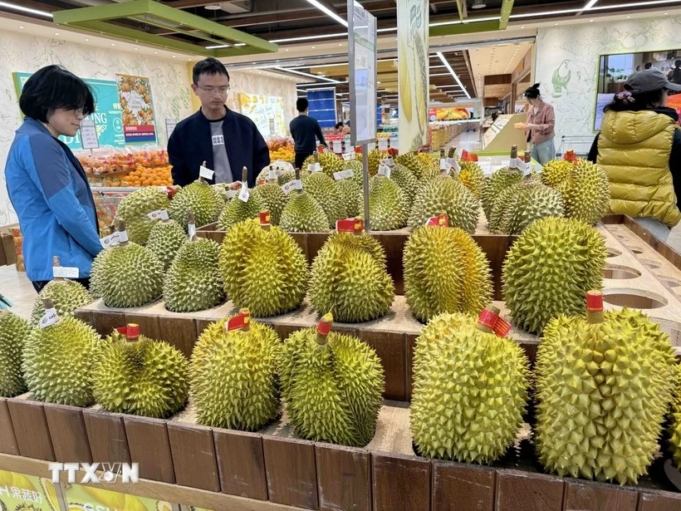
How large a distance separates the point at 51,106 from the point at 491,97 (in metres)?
28.2

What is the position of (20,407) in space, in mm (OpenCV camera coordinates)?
(-1052, 500, 1546)

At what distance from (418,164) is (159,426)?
2117 millimetres

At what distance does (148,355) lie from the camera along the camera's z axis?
1.46 meters

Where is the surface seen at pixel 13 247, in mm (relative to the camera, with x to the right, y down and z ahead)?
(-4370, -111, 6289)

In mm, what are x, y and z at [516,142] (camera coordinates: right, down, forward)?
(2733, -1749, 7285)

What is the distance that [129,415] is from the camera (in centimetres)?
142

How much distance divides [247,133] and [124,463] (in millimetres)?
3078

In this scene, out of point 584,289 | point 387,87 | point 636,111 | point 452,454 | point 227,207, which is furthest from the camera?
point 387,87

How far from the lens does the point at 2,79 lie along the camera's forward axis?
7.40m

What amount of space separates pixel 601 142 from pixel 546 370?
3623 mm

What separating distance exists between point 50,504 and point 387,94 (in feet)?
59.0

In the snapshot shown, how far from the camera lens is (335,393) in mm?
1239

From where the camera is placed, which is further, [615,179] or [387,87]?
[387,87]

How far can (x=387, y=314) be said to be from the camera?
165cm

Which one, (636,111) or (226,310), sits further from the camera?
(636,111)

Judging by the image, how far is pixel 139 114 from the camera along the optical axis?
406 inches

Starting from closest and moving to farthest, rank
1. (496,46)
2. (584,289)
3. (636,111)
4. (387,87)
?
1. (584,289)
2. (636,111)
3. (496,46)
4. (387,87)

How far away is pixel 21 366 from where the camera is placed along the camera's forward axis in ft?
5.62

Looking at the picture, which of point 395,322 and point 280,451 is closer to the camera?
point 280,451

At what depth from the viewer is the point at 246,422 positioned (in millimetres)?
1355

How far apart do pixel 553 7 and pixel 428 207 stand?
795 cm

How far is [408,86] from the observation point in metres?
2.13
